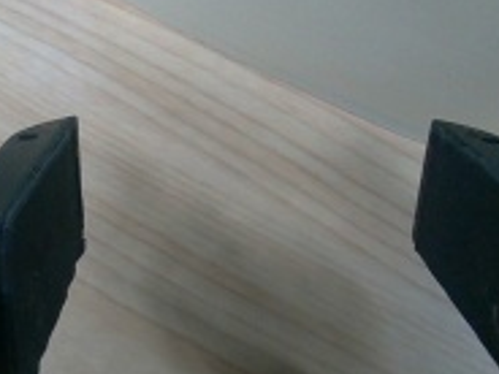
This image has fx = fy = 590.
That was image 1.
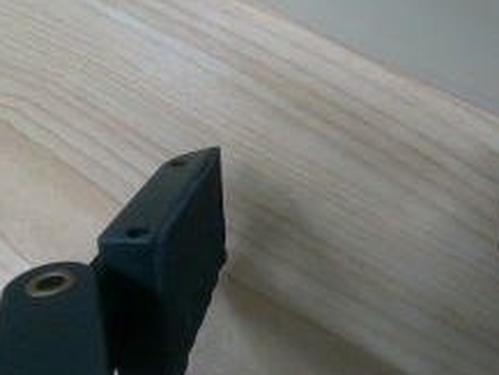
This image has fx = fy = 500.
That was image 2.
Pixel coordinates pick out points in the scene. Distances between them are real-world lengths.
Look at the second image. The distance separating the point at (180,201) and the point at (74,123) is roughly 7 cm.
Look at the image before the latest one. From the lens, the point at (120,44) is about 15 cm away.
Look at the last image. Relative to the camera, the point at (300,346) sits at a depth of 10 cm.
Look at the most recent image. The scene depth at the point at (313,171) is 12 cm.
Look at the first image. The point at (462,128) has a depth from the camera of 10 cm.
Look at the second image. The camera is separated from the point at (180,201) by 8 cm.
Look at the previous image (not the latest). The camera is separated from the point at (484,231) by 8 cm.
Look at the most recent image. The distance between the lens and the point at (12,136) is 14 cm.
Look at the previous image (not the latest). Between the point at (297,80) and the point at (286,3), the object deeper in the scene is the point at (297,80).
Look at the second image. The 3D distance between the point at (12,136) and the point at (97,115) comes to 2 cm.
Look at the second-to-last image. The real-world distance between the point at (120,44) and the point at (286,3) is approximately 5 cm.
